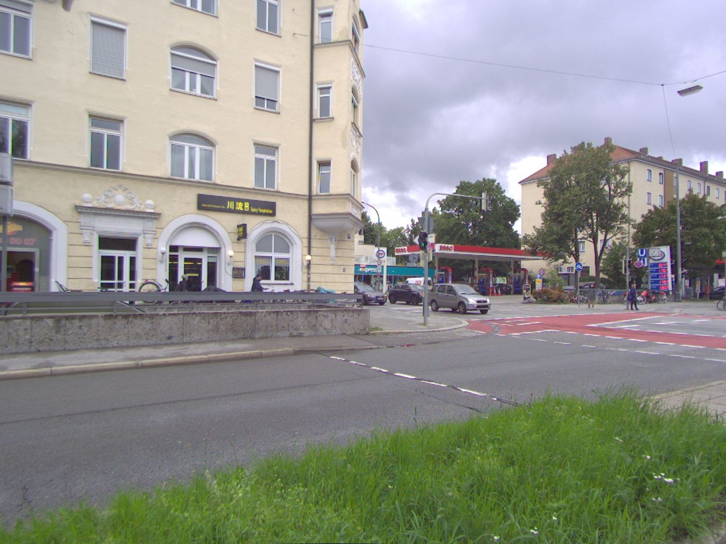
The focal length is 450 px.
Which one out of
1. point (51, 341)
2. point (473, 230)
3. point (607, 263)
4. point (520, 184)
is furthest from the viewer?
point (473, 230)

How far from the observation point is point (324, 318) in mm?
12218

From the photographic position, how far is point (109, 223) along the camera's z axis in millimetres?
16508

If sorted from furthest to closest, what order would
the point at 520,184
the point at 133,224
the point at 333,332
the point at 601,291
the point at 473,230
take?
the point at 473,230 > the point at 520,184 > the point at 601,291 > the point at 133,224 > the point at 333,332

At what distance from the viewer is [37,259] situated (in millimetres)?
15475

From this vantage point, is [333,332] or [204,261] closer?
[333,332]

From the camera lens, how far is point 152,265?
56.9 feet

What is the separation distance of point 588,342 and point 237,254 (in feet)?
45.3

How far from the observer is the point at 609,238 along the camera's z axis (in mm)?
54373

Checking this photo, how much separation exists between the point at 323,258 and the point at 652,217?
41447 mm

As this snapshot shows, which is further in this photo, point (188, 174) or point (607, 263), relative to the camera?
point (607, 263)

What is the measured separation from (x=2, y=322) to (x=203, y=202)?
10900mm

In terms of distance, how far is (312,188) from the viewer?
21261 millimetres

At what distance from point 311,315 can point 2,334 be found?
22.0 ft

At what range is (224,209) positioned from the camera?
62.3 ft

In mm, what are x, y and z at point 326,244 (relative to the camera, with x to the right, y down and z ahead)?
(-1814, -1299, 21814)

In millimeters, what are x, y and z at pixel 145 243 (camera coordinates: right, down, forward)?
(-8601, -1076, 17209)

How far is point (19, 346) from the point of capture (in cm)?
840

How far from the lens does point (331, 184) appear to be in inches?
827

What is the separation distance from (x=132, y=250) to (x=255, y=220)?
518 cm

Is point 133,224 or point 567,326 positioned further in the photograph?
point 133,224

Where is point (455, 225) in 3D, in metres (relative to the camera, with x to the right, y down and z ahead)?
(15.93, -7.76, 79.05)

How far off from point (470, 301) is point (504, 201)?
5606 centimetres
